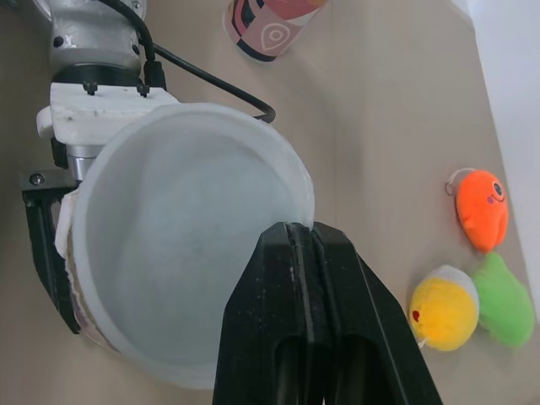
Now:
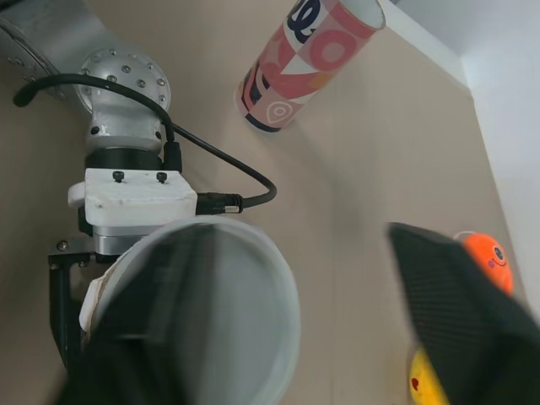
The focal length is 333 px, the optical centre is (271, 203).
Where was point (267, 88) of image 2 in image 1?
[261, 6]
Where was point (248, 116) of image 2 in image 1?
[240, 42]
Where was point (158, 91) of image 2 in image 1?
[136, 0]
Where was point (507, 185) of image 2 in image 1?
[506, 122]
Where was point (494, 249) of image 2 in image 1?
[494, 185]
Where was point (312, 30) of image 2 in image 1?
out of view
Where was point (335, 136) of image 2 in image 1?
[334, 67]
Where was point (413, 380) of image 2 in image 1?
[414, 312]
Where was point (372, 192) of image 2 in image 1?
[373, 129]
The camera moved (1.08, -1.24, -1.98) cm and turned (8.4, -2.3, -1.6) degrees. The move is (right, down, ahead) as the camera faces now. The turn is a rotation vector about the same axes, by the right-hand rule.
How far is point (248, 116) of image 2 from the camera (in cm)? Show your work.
Same point in image 1: (240, 42)
Lens distortion: small
Without the rotation = (240, 42) rotated by (-8.4, 2.3, 1.6) degrees = (258, 98)
Shift in y = 98 − 116 = -18 px
Pixels from centre = 98 − 203 = -105 px
Depth = (focal length × move down − pixels from centre × move ahead) ÷ shift = (333 × (-1.24) − (-105) × (-1.98)) ÷ (-18) = (-412.92 − 207.9) ÷ (-18) = -620.82 ÷ (-18) = 34.5 cm
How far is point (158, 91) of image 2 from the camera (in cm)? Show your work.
Same point in image 1: (136, 0)
Lens distortion: small
Without the rotation = (136, 0) rotated by (-8.4, 2.3, 1.6) degrees = (165, 61)
Shift in y = 61 − 91 = -30 px
Pixels from centre = 61 − 203 = -142 px
Depth = (focal length × move down − pixels from centre × move ahead) ÷ shift = (333 × (-1.24) − (-142) × (-1.98)) ÷ (-30) = (-412.92 − 281.16) ÷ (-30) = -694.08 ÷ (-30) = 23.1 cm
